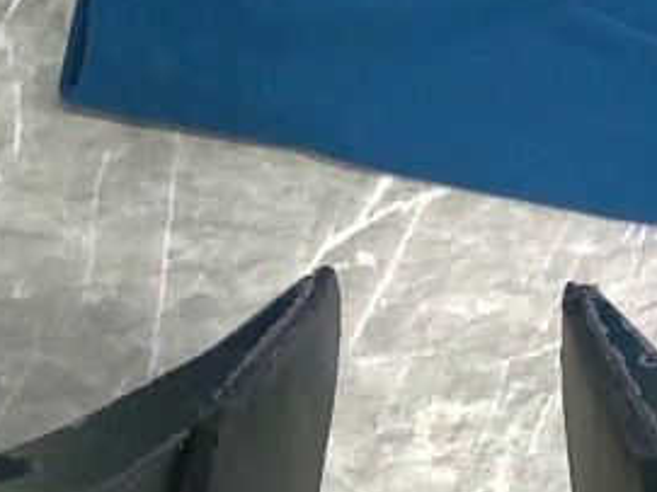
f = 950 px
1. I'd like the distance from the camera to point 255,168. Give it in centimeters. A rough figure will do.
32
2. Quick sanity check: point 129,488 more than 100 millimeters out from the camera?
no
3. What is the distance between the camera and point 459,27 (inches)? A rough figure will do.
14
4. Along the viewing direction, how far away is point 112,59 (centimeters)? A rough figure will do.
28
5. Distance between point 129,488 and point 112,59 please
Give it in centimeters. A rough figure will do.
23
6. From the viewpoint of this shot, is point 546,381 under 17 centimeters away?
no
